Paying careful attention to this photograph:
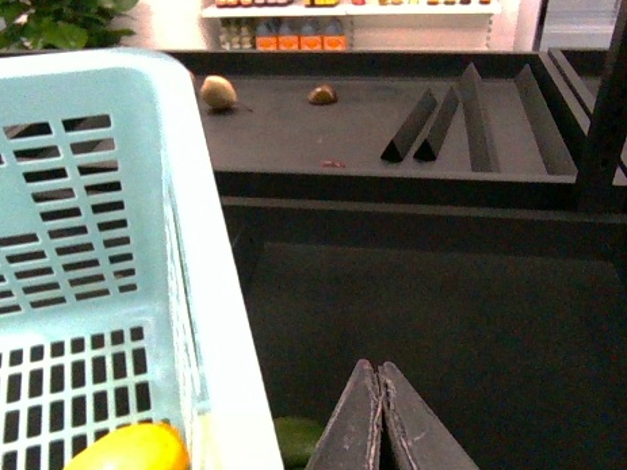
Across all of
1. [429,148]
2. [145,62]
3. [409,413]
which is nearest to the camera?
[409,413]

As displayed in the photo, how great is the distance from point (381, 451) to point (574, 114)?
1.137 meters

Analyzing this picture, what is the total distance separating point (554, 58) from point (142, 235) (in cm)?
131.6

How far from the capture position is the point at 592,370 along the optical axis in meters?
0.631

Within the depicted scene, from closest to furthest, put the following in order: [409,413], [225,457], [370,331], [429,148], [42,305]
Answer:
[409,413] → [225,457] → [42,305] → [370,331] → [429,148]

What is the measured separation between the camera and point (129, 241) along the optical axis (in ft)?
1.211

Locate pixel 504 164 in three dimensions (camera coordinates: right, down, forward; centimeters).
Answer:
(37.1, -13.6, 104.0)

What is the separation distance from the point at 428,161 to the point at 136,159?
82.5 cm

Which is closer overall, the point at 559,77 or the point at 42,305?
the point at 42,305

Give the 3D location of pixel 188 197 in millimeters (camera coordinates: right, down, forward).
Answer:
(-52, -16, 228)

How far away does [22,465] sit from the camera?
0.324 m

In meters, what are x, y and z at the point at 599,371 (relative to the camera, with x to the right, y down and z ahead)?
(0.344, 0.165, 0.628)

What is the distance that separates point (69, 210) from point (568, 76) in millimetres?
1219

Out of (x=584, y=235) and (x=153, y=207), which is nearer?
(x=153, y=207)

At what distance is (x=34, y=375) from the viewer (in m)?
0.367

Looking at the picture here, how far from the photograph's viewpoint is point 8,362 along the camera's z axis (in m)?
0.372

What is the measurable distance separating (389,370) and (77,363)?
13.36 inches

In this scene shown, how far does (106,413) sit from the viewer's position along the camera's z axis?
350 mm

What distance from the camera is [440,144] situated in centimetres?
111.8

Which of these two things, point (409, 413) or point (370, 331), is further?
point (370, 331)

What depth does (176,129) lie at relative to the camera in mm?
256

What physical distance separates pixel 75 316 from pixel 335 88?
1173mm

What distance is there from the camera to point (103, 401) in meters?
0.356
